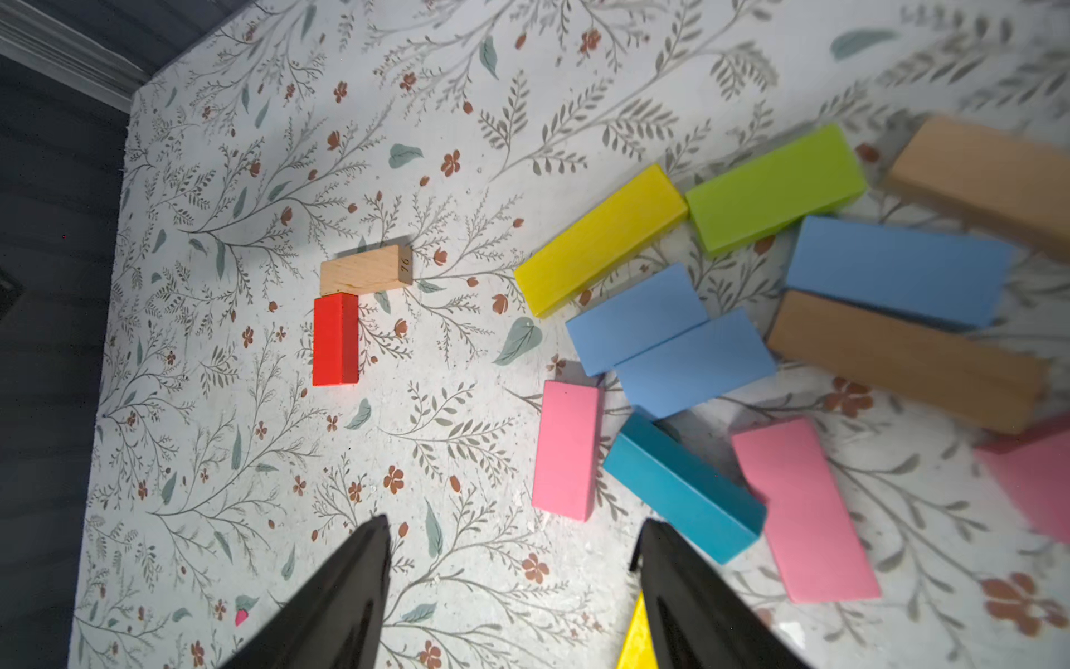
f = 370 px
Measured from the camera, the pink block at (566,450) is 19 centimetres away.
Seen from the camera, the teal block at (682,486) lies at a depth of 15 centimetres.
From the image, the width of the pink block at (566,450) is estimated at 3 centimetres.
